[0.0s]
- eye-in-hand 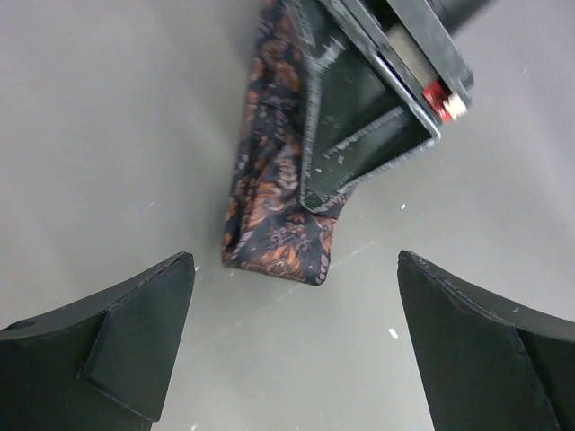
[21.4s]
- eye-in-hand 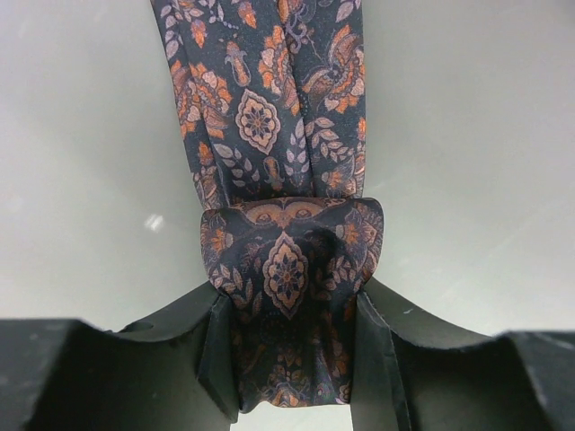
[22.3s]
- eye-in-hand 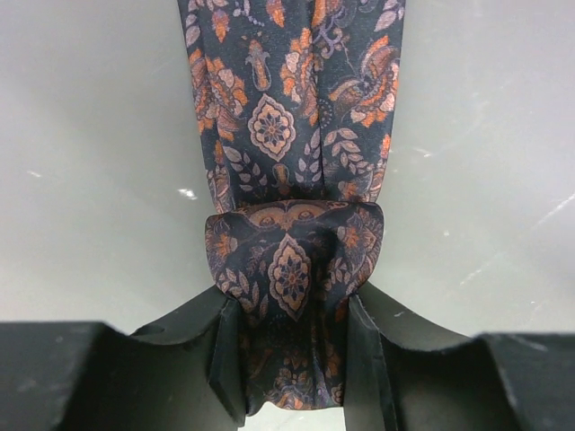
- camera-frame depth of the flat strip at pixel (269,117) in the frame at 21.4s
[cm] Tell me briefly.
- About 11.0 centimeters from the camera.
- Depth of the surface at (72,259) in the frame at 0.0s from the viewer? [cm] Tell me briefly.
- Maybe 18.7 centimeters.
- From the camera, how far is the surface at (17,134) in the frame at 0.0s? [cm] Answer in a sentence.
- Its depth is about 18.1 centimeters.
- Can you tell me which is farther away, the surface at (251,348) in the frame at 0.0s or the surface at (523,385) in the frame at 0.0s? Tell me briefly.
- Farther: the surface at (251,348) in the frame at 0.0s
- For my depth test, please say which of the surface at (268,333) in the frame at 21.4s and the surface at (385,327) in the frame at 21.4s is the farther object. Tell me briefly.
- The surface at (268,333) in the frame at 21.4s.
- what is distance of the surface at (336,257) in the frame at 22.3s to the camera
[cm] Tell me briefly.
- Estimated at 10.3 centimeters.
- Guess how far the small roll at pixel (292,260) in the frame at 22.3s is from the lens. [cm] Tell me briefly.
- 10.1 centimeters from the camera.
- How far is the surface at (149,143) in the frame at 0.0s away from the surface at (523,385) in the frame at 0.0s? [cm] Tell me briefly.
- approx 19.9 centimeters
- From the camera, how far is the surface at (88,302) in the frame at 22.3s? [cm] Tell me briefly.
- 15.6 centimeters from the camera.
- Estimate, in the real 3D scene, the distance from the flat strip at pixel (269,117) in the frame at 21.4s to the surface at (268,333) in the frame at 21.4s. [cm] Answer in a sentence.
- My estimate is 6.6 centimeters.
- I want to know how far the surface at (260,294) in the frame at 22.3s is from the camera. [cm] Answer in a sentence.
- The camera is 10.1 centimeters from the surface at (260,294) in the frame at 22.3s.
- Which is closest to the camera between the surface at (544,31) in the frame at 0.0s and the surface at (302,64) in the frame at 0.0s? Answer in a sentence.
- It's the surface at (302,64) in the frame at 0.0s.
